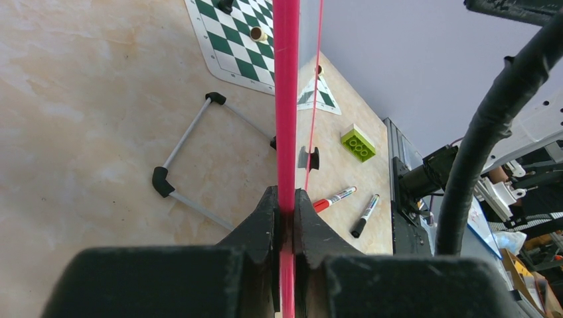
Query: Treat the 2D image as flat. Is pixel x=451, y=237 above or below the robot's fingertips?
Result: Pixel x=451, y=237 appears below the robot's fingertips in the 2D image.
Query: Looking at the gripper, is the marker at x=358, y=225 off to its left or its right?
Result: To line up with the marker at x=358, y=225, the gripper must shift right.
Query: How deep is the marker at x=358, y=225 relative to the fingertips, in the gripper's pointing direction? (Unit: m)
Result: The remaining forward travel before the fingers are even with the marker at x=358, y=225 is 0.111 metres.
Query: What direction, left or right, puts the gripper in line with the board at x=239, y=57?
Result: In this image, the board at x=239, y=57 sits on the gripper's left.
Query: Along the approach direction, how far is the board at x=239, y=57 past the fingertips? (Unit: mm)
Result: The fingertips would come level with the board at x=239, y=57 after a forward move of 315 millimetres.
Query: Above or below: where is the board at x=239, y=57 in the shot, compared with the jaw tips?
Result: The board at x=239, y=57 appears above the jaw tips in the shot.
